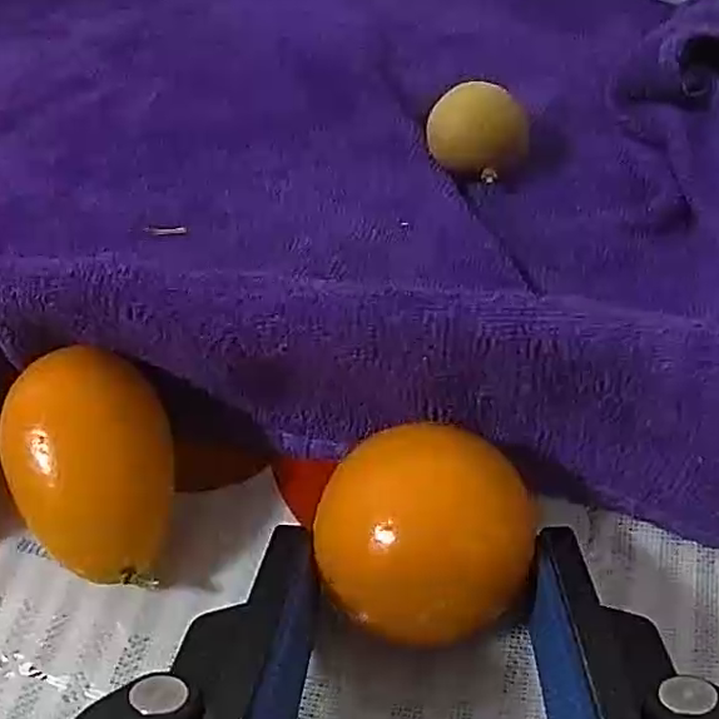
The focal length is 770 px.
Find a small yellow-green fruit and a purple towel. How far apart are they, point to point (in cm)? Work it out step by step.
Small yellow-green fruit: at (475, 132), depth ≈ 17.4 cm
Purple towel: at (222, 154), depth ≈ 19.7 cm
Offset across the image ≈ 6.6 cm
Depth offset = 19.7 - 17.4 = 2.3 cm
Distance = √(offset across the image² + depth offset²) = √(6.6² + 2.3²) = 7.0 cm
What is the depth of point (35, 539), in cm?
13.1
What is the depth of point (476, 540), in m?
0.106
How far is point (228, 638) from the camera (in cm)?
8.8
